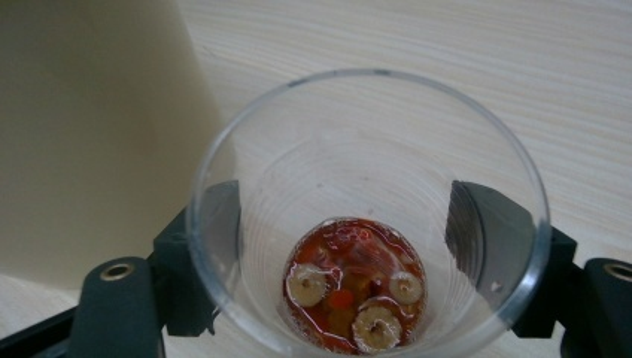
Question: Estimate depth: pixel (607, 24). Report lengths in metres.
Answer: 0.243

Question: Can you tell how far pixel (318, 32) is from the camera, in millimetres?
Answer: 267

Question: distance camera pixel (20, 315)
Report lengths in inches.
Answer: 5.9

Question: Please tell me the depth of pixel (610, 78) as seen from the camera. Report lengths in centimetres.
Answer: 20.9

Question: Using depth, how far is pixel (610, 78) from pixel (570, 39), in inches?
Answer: 1.8

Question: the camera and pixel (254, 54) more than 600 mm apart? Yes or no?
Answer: no

